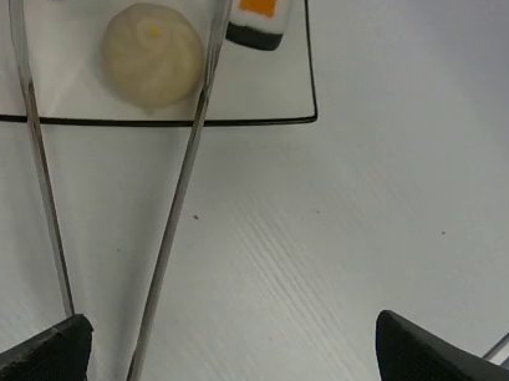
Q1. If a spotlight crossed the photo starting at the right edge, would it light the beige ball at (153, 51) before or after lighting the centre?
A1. after

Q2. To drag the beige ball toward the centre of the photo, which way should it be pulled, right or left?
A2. right

